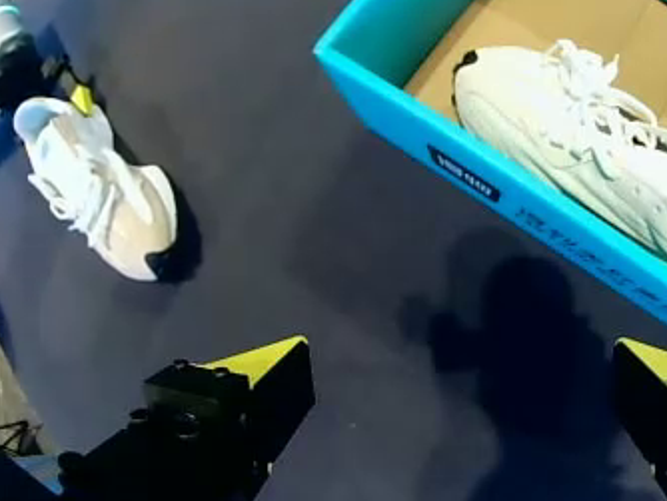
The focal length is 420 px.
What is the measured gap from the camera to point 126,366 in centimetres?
44.5

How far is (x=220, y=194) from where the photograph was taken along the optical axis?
0.41 m

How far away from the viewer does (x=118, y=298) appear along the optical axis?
450mm

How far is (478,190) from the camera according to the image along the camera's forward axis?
278 mm

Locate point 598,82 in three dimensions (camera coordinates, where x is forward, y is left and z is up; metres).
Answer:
(0.209, -0.162, 0.105)

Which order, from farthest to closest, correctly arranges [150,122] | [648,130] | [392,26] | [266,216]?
[150,122] > [266,216] > [392,26] > [648,130]

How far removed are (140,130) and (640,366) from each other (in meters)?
0.51

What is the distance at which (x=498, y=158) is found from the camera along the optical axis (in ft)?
0.63

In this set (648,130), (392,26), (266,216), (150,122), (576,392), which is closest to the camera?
(648,130)

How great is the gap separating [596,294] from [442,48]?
256mm

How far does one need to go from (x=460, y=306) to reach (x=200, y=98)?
0.34 metres

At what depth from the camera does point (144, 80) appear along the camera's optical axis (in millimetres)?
455

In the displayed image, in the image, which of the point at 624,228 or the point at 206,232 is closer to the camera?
the point at 624,228

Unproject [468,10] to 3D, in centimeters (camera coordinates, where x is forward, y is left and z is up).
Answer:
(32.9, -11.4, 22.2)

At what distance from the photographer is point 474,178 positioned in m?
0.25

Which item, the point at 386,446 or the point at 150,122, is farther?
the point at 150,122

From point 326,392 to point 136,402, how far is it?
0.823ft

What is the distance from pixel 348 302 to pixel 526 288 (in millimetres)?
149

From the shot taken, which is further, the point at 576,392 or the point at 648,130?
the point at 576,392

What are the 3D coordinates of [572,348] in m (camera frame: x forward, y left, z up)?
(0.298, -0.188, -0.087)

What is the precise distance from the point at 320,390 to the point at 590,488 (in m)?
0.26

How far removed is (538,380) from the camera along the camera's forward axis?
0.31 meters

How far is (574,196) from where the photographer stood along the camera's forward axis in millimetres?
238
